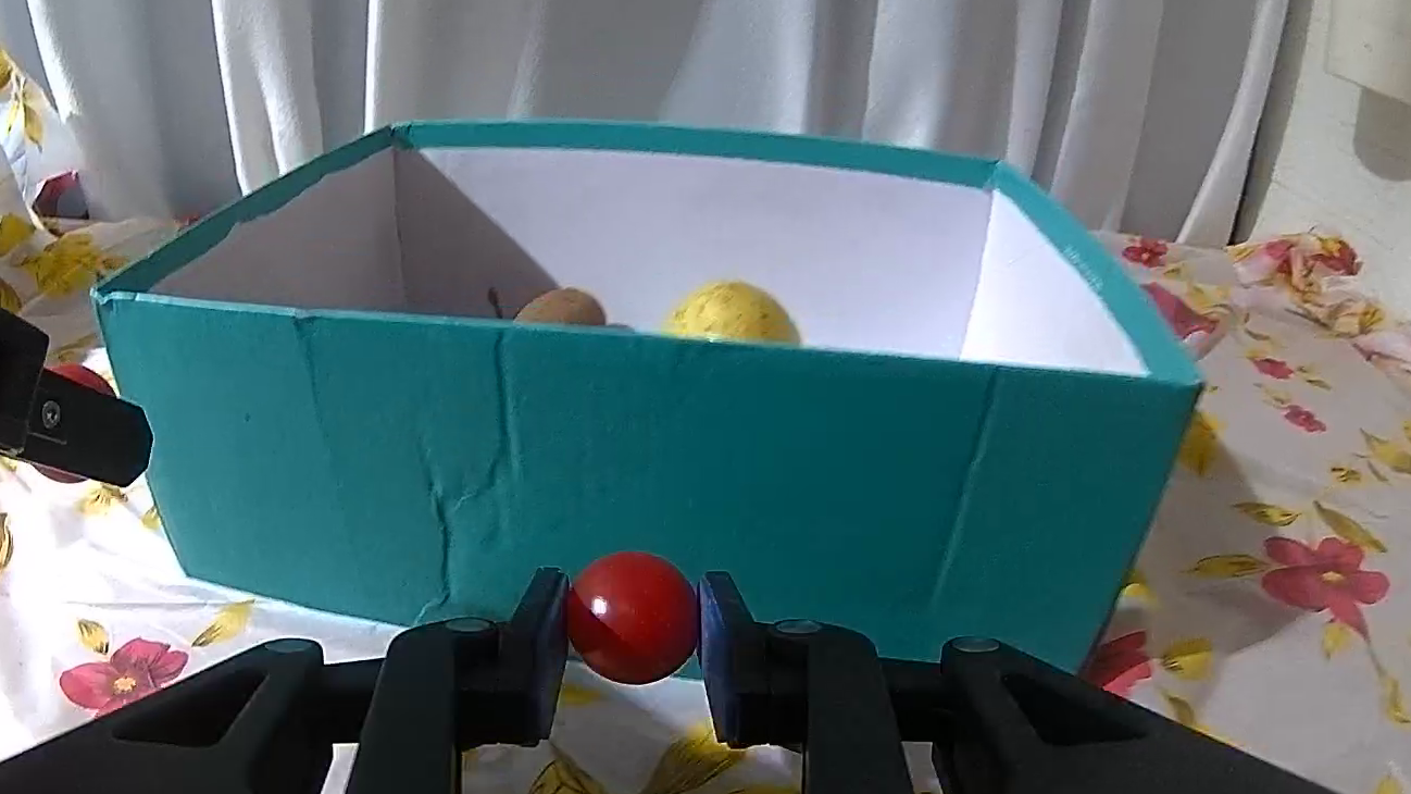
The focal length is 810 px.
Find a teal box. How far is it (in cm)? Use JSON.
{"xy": [958, 456], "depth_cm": 16.3}
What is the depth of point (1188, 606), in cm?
22.8
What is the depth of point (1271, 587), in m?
0.230
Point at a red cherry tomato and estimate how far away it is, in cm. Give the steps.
Position in the image: (632, 613)
Edge pixels: (632, 551), (632, 683)
Span in pixels = 683 − 551 = 132 px
Physical span ≈ 2.2 cm
Depth = focal length × physical span / span in pixels = 810 × 2.2 / 132 = 13.5 cm
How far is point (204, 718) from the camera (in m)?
0.072
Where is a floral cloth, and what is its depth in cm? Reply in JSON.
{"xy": [1302, 608], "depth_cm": 21.8}
